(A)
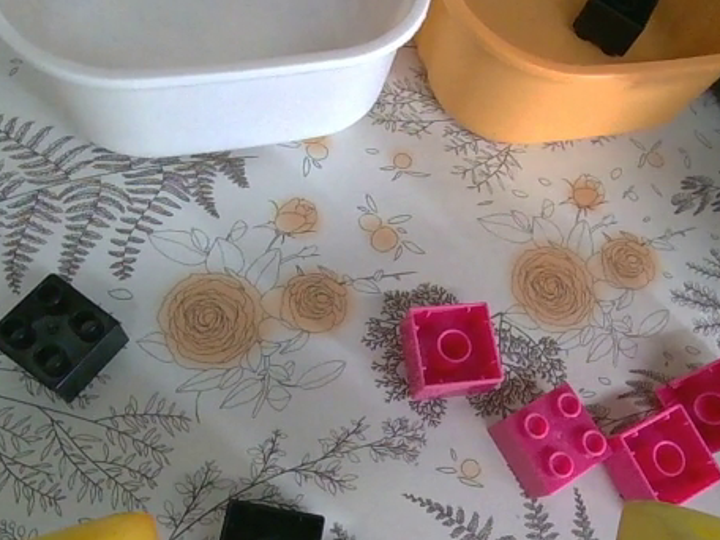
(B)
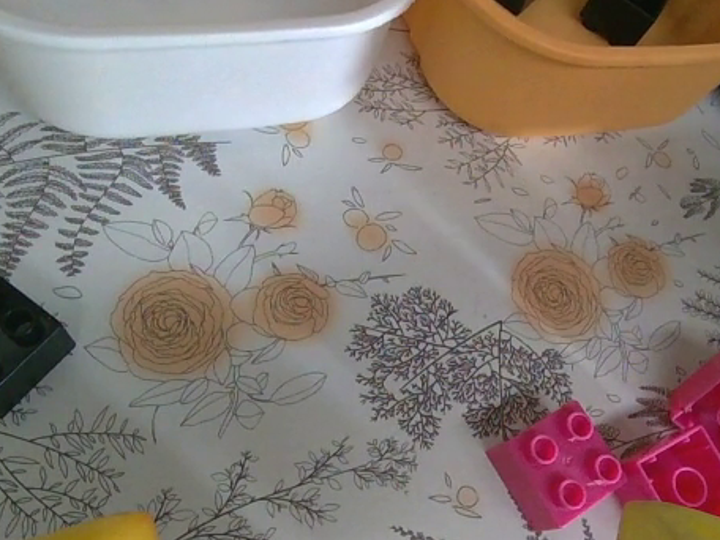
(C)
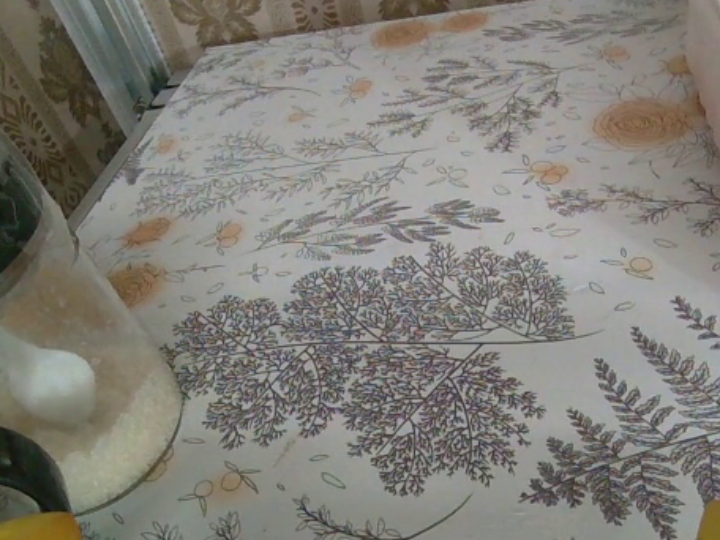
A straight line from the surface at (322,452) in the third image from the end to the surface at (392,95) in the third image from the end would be 17.3 cm long.
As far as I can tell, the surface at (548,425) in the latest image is 17.9 cm from the camera.
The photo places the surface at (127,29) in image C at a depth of 46.5 cm.
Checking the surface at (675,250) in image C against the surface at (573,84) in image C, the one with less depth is the surface at (675,250) in image C.
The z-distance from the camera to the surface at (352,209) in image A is 27.3 cm.
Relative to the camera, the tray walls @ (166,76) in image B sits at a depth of 20.2 cm.
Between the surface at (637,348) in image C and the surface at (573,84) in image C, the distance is 17.3 cm.
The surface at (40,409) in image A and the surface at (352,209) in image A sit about 14.6 cm from each other.
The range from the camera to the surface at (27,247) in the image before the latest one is 21.4 cm.
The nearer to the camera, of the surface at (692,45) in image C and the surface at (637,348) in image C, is the surface at (637,348) in image C.
